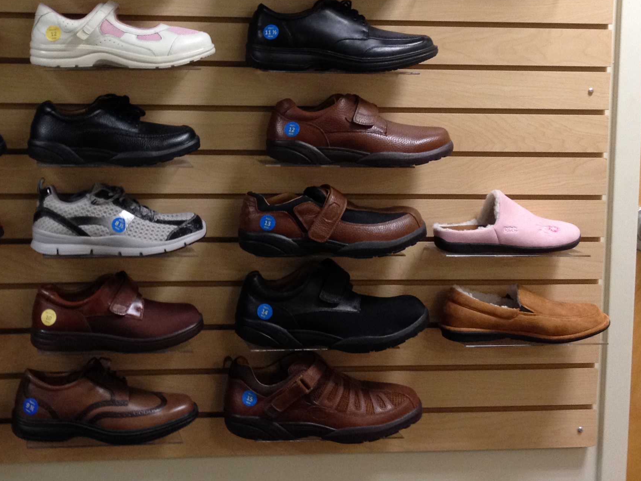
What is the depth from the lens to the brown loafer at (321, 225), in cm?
211.4
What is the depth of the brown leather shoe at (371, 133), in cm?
210.0
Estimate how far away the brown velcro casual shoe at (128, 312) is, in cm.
206.2
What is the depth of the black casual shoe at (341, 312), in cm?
211.0
